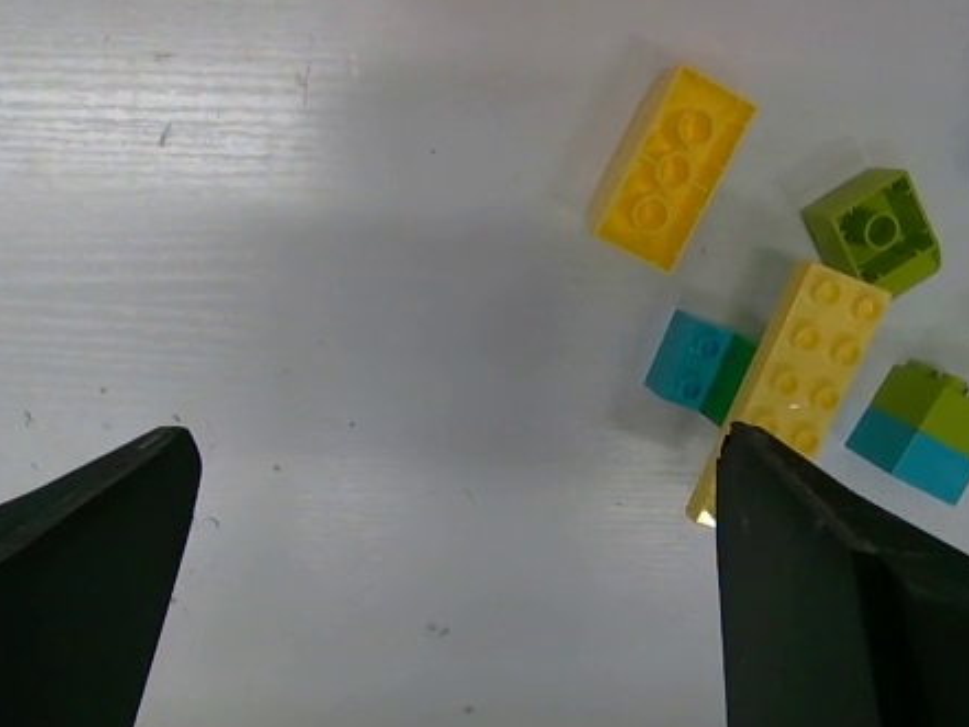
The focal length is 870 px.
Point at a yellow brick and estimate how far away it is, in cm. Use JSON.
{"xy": [673, 163], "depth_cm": 28.7}
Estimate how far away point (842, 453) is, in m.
0.347
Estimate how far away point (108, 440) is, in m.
0.312
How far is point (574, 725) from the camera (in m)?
0.365
